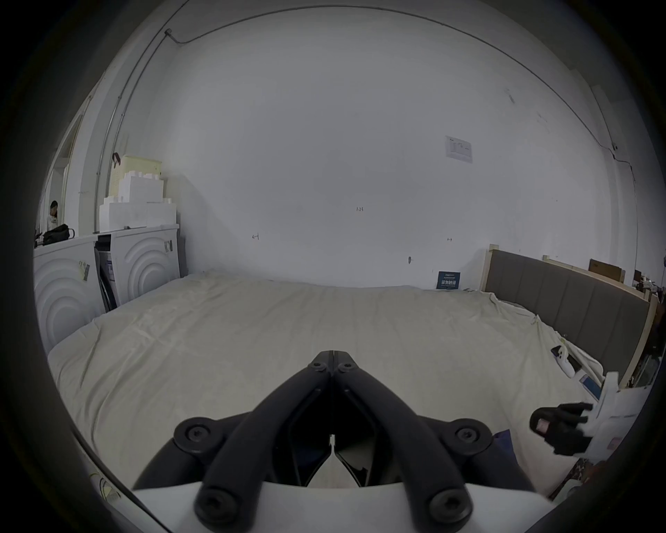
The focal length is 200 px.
What's the range from the camera to the surface at [307, 342] (cm)?
55.2
Depth check: which is nearer the camera, the surface at [316, 317] or the surface at [437, 125]?
surface at [316, 317]
Given 66 cm, is the surface at [305, 245] nearer the camera than that? Return a boolean.
false
Find the distance between the surface at [424, 148] and the camera. Measure in cm.
101.0
